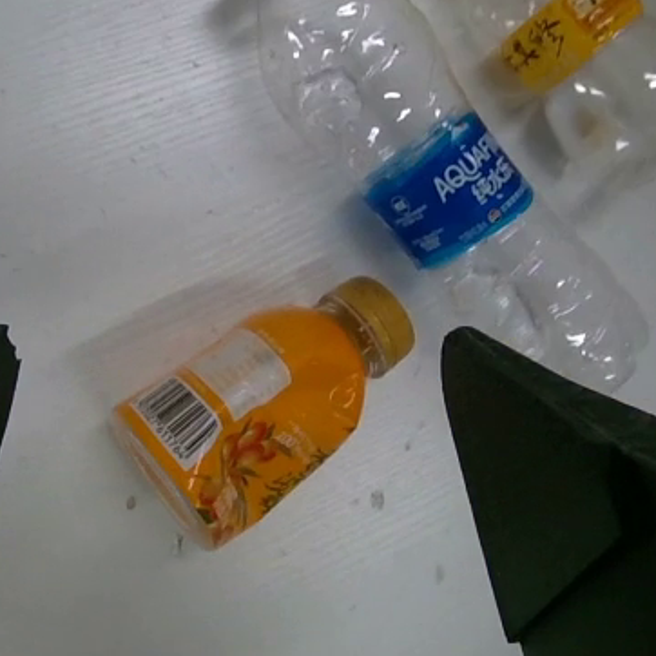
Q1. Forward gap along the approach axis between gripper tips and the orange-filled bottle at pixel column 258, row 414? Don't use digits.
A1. three centimetres

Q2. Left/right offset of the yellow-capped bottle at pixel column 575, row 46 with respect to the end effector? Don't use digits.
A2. right by fourteen centimetres

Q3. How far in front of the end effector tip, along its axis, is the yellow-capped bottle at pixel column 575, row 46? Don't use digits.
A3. seventeen centimetres

